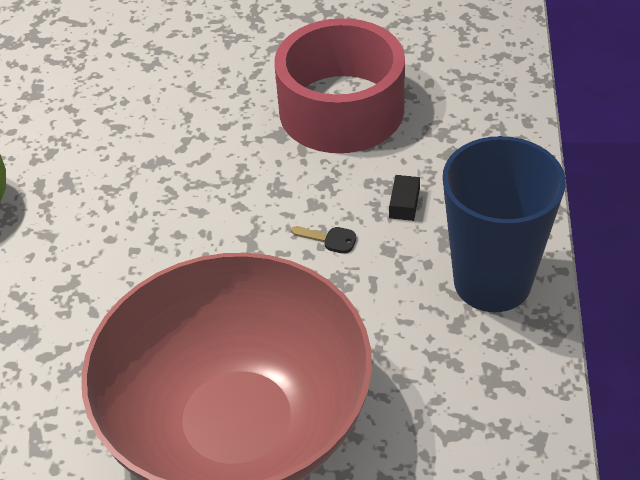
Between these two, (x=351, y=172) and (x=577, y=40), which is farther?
(x=577, y=40)

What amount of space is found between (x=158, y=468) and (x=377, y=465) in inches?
4.78

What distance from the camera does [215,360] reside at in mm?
674

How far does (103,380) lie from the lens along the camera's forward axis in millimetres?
627

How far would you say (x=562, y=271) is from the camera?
0.715m

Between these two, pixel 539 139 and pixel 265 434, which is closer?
pixel 265 434

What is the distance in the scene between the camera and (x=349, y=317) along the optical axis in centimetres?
63.4

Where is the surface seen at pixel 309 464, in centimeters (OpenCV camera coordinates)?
(-0.5, 11.3, 56.6)

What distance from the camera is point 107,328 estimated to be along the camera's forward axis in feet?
2.079

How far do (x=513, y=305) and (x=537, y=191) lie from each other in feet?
0.241

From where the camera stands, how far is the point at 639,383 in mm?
1651

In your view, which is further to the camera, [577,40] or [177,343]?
[577,40]

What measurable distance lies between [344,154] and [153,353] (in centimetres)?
21.8

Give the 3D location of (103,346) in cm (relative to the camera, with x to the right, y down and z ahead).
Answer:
(-12.2, 6.0, 63.2)

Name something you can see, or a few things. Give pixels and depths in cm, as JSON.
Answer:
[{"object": "block", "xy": [404, 197], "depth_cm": 74.6}]

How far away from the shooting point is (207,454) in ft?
2.079

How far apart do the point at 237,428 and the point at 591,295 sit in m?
1.216

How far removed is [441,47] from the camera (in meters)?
0.869
